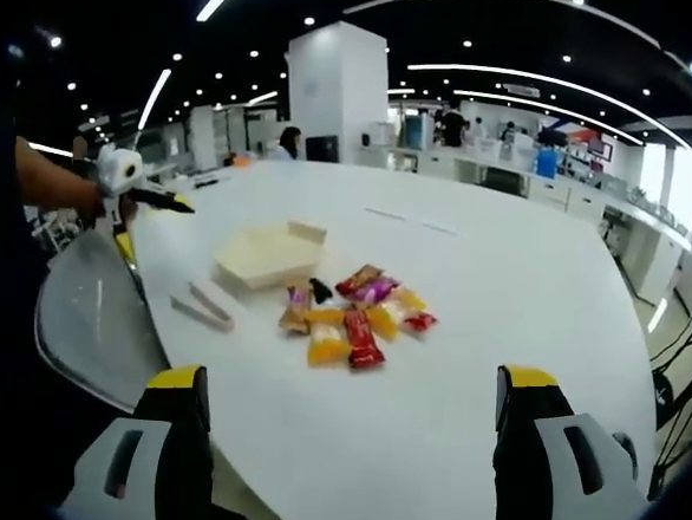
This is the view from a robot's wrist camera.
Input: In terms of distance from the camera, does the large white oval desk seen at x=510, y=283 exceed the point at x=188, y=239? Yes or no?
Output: No
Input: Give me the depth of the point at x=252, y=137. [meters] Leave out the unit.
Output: 5.549
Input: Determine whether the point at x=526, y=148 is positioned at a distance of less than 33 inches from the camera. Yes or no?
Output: No
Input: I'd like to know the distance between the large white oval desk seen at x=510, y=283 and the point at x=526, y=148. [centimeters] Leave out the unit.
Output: 226.5
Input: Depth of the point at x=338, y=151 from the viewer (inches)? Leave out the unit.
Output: 118.7
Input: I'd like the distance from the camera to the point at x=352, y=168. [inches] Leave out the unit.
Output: 52.2
